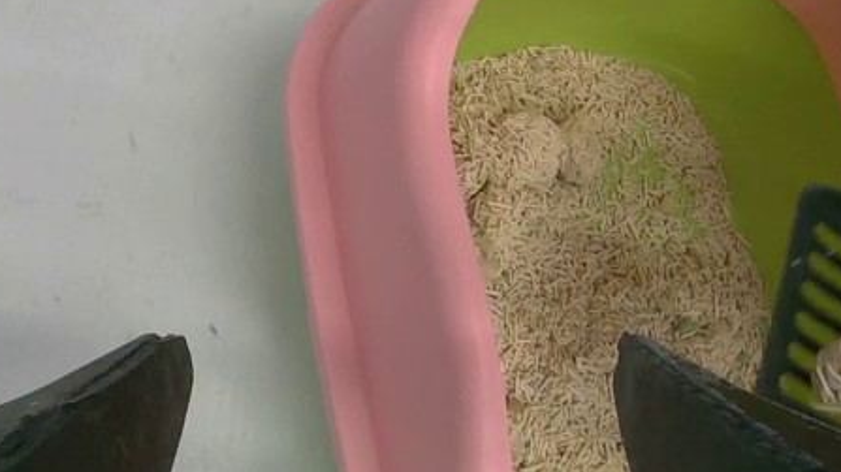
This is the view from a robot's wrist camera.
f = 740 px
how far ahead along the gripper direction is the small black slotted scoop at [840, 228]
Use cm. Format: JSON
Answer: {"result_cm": 9.1}
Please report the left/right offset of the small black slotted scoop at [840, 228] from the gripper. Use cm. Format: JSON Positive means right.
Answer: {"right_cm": 15.3}
